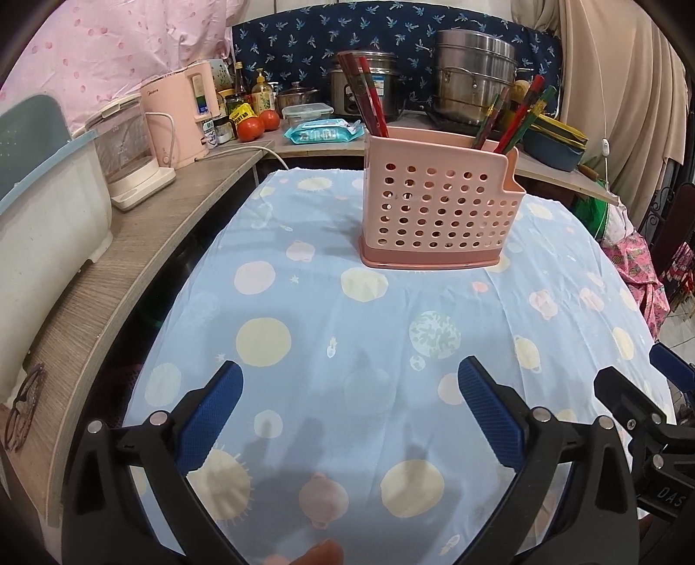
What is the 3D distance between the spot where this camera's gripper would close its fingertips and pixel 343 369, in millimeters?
95

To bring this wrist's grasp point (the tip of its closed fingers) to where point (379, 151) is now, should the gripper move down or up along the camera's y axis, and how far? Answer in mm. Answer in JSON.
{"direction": "up", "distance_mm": 148}

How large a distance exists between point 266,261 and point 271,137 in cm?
56.4

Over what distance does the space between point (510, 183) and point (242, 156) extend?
0.504m

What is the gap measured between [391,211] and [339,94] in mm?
714

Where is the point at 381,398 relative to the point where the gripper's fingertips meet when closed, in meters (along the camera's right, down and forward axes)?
(0.027, 0.059, 0.068)

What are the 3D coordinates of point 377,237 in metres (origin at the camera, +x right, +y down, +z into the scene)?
(0.031, -0.048, 0.281)

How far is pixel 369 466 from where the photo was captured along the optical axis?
15.9 cm

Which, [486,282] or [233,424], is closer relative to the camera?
[233,424]

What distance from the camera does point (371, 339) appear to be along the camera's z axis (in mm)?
237

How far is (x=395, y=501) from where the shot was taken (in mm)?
139

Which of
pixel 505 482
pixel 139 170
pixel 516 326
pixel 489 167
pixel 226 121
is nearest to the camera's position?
pixel 505 482

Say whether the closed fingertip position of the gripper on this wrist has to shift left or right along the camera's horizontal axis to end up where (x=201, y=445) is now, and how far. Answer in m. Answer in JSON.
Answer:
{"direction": "left", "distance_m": 0.043}

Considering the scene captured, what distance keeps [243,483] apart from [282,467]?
0.034m

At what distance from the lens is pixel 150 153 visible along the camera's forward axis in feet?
1.412

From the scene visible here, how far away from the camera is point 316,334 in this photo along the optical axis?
0.241 meters

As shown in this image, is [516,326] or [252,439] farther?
[516,326]

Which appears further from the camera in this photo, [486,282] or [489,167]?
[486,282]

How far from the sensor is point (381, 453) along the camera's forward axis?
0.546ft

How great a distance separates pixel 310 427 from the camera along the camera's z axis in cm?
18.1

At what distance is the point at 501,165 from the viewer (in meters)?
0.214

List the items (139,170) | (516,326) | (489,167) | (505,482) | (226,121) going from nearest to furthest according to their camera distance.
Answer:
(505,482) → (489,167) → (516,326) → (139,170) → (226,121)

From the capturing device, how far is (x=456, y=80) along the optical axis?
57.4cm

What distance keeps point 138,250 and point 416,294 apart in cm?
35.3

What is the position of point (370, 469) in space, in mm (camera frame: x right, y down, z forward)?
(16, 135, 158)

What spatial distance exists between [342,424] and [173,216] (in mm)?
358

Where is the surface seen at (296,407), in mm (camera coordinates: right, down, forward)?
(-41, 100, 192)
